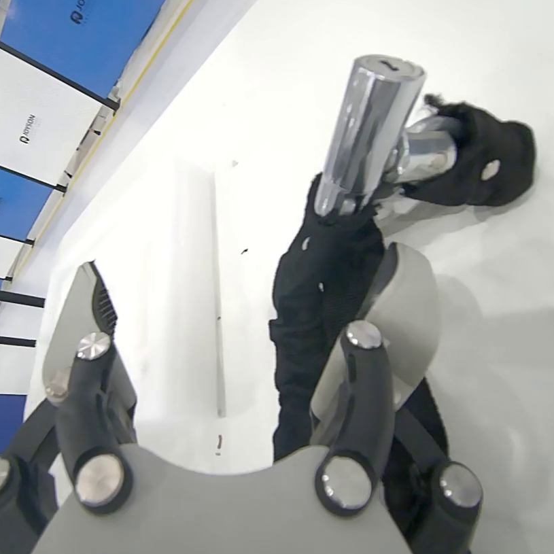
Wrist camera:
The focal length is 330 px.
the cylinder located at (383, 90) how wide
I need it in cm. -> Approximately 1.9 cm.
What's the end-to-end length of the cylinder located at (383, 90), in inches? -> around 1.9 in
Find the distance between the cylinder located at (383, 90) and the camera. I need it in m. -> 0.082 m or so.
